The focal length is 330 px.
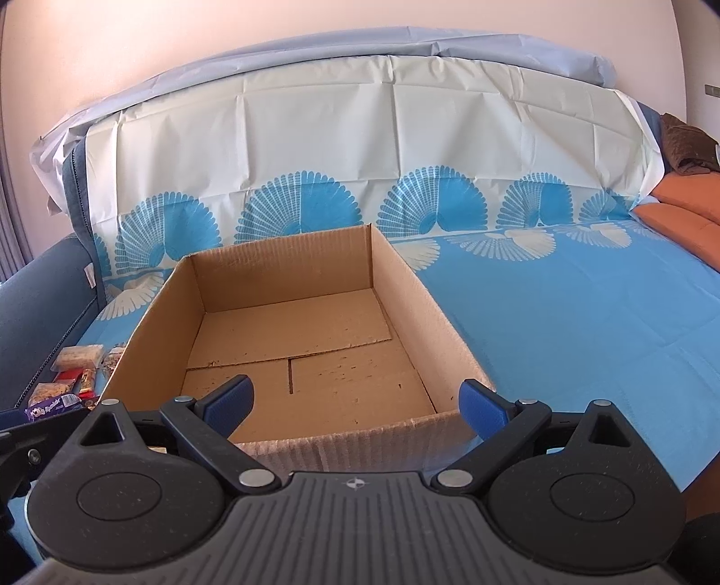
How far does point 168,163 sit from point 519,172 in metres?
0.801

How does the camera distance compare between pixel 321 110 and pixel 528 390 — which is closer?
pixel 528 390

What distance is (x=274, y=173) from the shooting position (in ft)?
2.082

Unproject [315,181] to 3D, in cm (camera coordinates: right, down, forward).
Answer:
(-8.3, -24.5, 65.3)

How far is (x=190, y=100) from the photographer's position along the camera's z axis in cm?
55.6

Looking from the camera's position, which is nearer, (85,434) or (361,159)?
(85,434)

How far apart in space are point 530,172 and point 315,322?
2.149ft

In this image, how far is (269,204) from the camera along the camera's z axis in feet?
2.133

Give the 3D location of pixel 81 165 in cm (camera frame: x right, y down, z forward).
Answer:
(-63.4, -31.3, 53.2)

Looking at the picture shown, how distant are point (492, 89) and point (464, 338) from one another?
622mm

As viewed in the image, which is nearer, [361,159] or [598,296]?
[598,296]

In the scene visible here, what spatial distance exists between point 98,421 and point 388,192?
0.684m

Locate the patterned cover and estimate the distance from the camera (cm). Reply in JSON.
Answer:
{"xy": [585, 324], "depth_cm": 41.8}

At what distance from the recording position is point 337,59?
1.936 feet

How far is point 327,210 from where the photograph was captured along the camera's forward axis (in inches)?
26.62

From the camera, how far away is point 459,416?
178mm

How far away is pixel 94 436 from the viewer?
0.217 feet

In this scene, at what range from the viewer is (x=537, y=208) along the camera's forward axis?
74.4 cm
